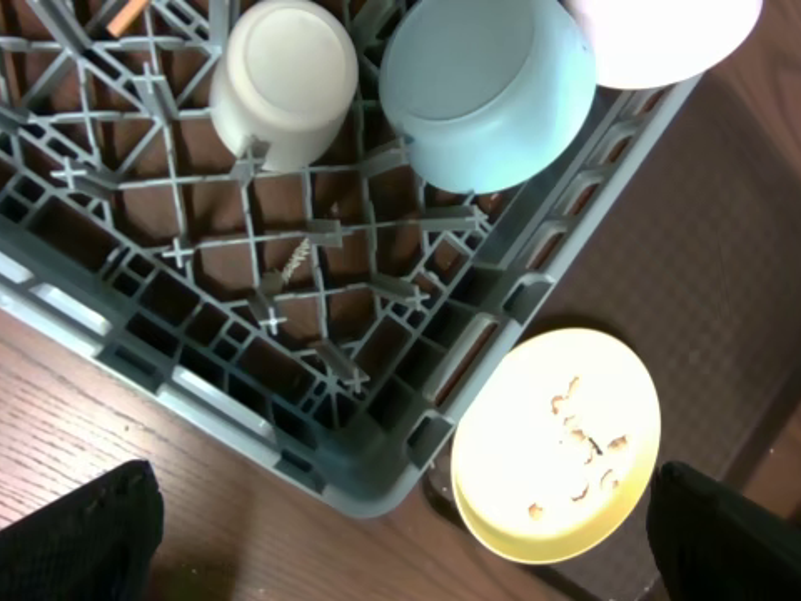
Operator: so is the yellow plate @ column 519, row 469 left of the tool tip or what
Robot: No
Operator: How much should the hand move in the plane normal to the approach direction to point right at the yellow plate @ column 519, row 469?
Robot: Right: 9.4 cm / down: 23.1 cm
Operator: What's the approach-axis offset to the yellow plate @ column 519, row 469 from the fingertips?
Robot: 25.0 cm
